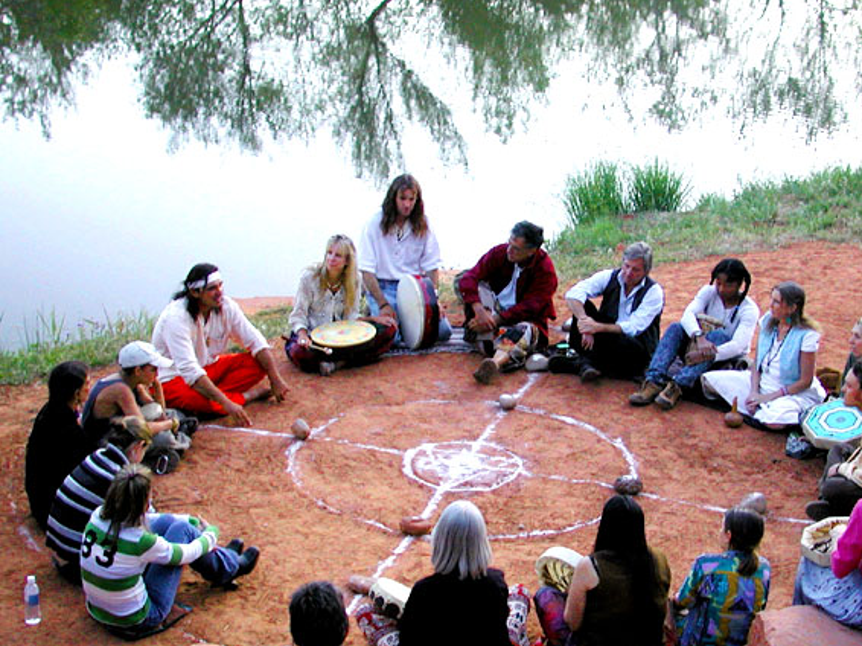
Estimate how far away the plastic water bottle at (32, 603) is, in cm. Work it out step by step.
Edges: (31, 575), (33, 626)
Actual size ≈ 26.0 cm
Apparent size = √((33 - 31)² + (626 - 575)²) = 51 px
Focal length ≈ 1110 px
Depth = focal length × actual size / apparent size = 1110 × 26.0 / 51 = 565.9 cm
